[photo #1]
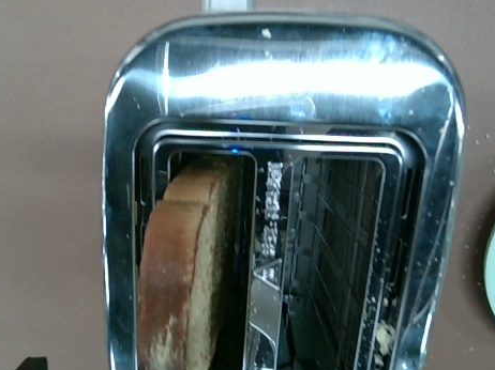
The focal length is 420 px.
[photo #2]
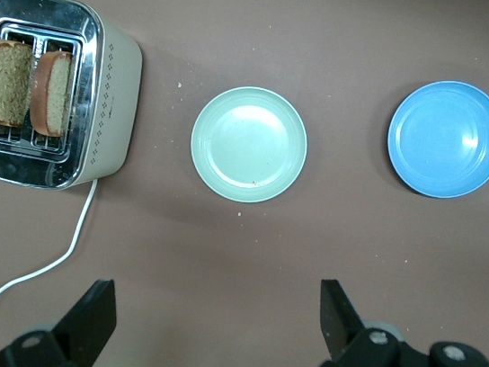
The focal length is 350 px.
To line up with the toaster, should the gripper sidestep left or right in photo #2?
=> Left
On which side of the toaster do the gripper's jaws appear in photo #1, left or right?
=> Left
